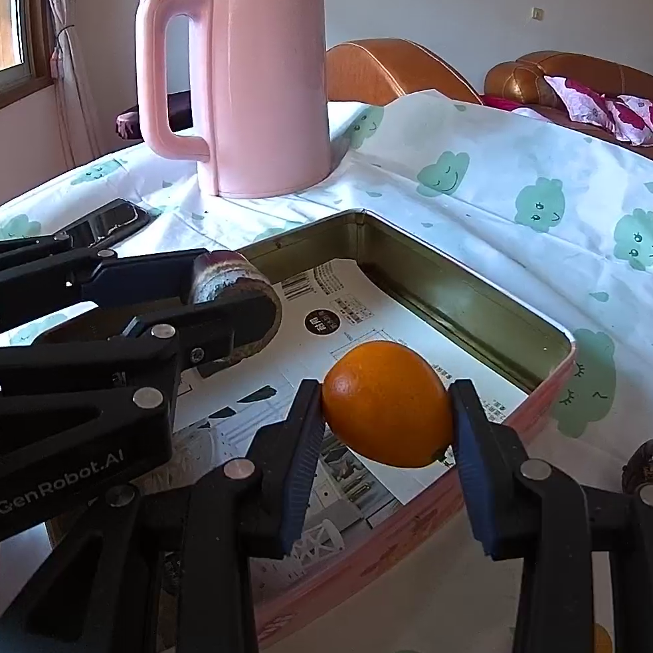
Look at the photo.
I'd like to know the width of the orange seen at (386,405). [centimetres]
3.9 cm, roughly.

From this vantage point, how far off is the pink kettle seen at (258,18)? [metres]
0.268 m or so.

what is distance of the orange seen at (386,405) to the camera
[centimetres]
It's roughly 10.3 cm from the lens.

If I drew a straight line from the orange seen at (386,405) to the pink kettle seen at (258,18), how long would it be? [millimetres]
315 mm

